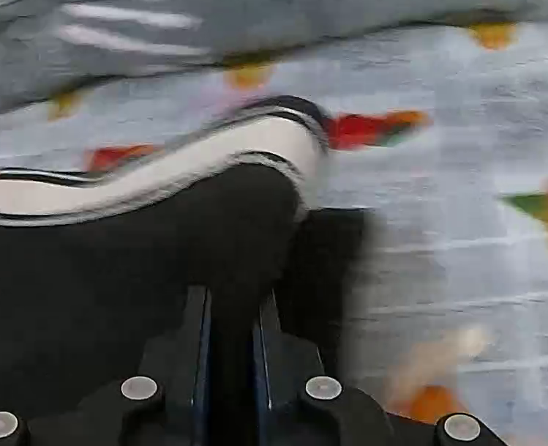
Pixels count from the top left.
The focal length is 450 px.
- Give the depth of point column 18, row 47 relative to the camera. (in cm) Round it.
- Around 52 cm
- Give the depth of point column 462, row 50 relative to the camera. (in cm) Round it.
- Around 36 cm
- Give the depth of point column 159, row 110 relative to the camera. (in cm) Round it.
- Around 44 cm
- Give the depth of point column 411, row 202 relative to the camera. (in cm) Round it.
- Around 26 cm
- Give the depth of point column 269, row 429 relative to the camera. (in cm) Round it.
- Around 8 cm
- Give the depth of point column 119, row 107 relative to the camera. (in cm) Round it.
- Around 46 cm
